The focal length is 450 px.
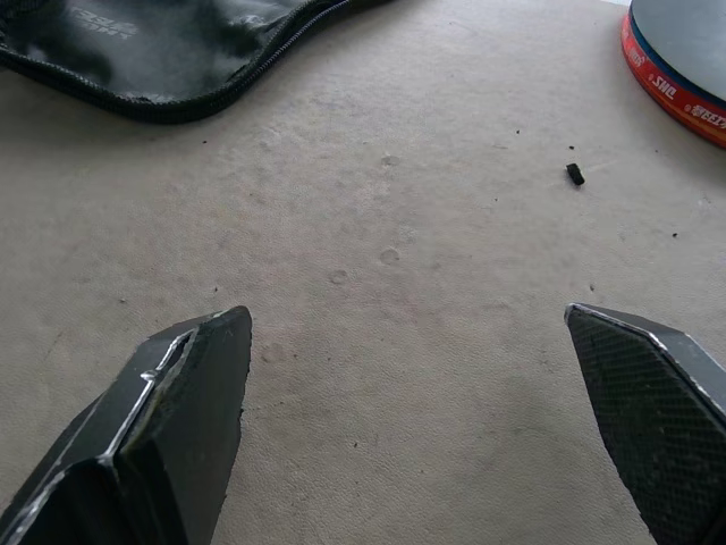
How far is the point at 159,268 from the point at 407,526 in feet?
0.291

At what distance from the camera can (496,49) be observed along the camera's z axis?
0.191 m

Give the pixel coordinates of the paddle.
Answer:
[682,58]

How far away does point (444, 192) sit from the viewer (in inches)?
5.74

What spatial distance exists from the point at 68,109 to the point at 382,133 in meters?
0.110

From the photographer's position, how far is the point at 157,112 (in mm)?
150

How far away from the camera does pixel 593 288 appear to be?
0.423 feet

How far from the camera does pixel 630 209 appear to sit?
0.148 meters

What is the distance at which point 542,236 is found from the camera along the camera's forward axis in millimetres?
139

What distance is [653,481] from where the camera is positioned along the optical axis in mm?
69

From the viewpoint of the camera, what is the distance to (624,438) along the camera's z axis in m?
0.077

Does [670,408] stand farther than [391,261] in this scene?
No

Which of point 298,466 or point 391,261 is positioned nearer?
point 298,466

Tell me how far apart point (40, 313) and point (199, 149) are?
68 millimetres

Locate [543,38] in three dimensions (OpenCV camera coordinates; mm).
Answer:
(84, -105, 199)

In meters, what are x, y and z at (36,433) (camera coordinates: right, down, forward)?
(-0.068, 0.034, 0.094)

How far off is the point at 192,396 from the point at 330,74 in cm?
14.4
